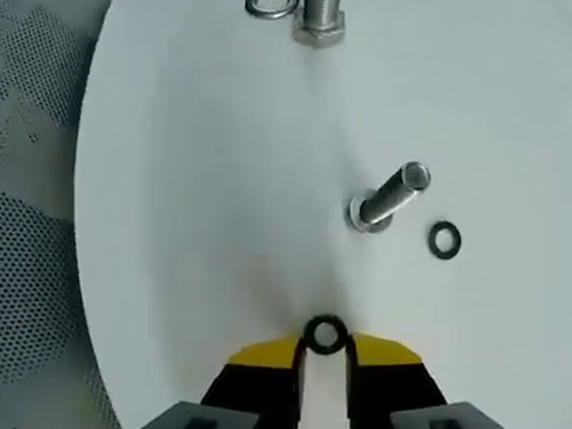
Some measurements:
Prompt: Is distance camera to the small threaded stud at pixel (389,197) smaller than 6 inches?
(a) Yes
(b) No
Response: (a)

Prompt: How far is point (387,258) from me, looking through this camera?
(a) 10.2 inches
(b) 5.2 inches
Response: (b)

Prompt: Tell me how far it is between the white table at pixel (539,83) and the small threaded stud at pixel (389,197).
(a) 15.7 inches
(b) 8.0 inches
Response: (b)

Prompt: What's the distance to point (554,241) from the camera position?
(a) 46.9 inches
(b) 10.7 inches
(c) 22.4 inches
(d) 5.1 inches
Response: (d)

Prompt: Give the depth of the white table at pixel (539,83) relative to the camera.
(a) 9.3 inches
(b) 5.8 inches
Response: (b)

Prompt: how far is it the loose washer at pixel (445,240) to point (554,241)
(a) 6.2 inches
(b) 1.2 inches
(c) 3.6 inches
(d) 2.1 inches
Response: (c)

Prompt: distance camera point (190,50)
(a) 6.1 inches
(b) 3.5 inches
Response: (a)

